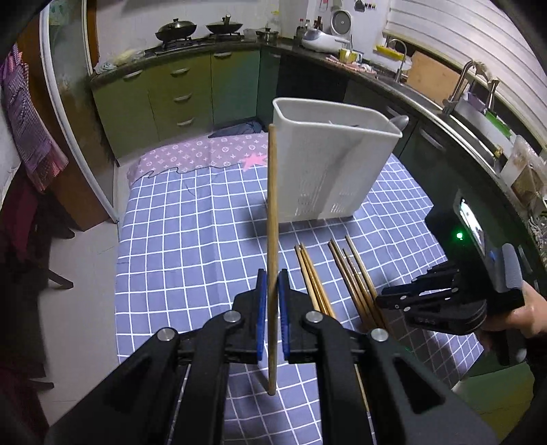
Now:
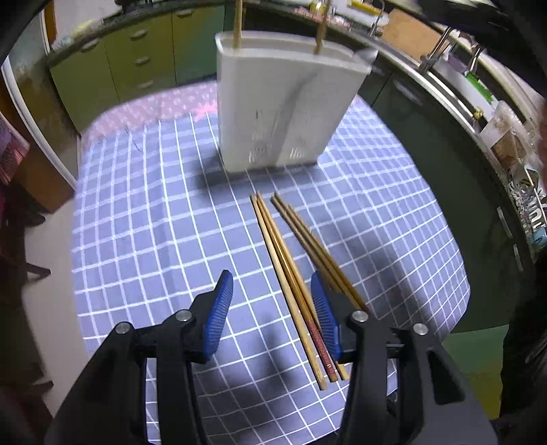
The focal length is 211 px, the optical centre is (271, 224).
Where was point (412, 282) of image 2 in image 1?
hidden
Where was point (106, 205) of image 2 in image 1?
[156, 238]
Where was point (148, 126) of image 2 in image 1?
[198, 170]
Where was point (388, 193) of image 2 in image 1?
[415, 244]
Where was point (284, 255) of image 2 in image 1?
[323, 300]
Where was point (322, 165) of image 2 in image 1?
[357, 220]
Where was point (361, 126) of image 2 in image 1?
[392, 179]
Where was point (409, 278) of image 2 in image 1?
hidden
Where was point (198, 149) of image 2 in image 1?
[248, 199]
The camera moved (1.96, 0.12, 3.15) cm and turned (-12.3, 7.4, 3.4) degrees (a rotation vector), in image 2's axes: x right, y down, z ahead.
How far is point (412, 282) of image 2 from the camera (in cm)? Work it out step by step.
In image 1: hidden, so can't triangulate
Depth ≈ 24.6 cm
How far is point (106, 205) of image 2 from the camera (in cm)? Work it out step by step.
In image 1: (156, 238)
Lens distortion: too large to triangulate
Depth ≈ 21.3 cm
